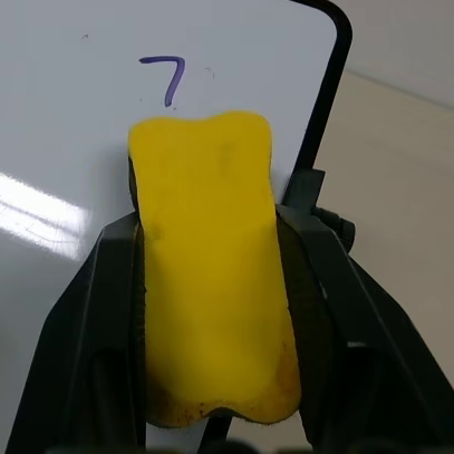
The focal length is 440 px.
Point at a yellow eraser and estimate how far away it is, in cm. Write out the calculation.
Position in the image: (208, 277)
Edge pixels: (204, 118), (224, 408)
Span in pixels = √((224 − 204)² + (408 − 118)²) = 291 px
Real span ≈ 6.4 cm
Depth = focal length × real span ÷ span in pixels = 440 × 6.4 ÷ 291 = 9.7 cm
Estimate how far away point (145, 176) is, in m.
0.101
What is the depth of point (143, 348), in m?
0.073
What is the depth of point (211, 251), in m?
0.092
